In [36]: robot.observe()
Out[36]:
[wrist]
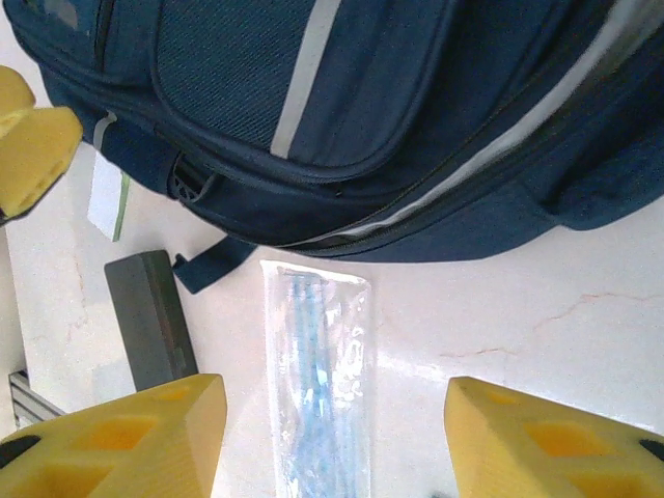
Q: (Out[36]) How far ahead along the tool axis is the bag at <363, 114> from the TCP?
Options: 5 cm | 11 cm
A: 11 cm
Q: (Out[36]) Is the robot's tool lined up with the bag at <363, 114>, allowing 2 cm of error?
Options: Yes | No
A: No
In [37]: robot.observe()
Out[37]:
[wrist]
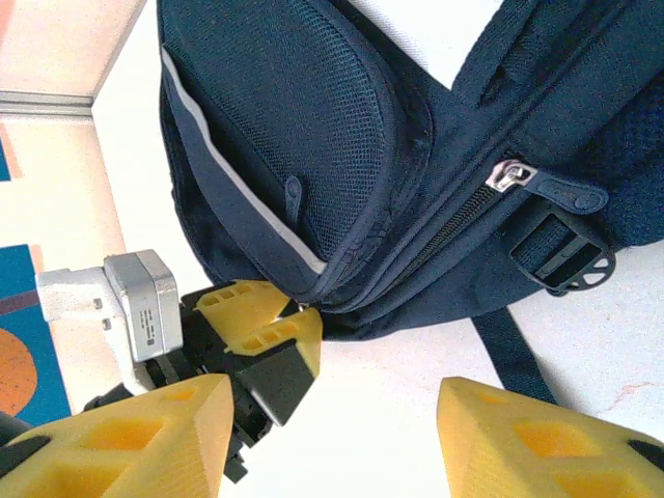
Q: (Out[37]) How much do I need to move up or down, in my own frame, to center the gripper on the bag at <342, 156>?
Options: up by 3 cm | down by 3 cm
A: up by 3 cm
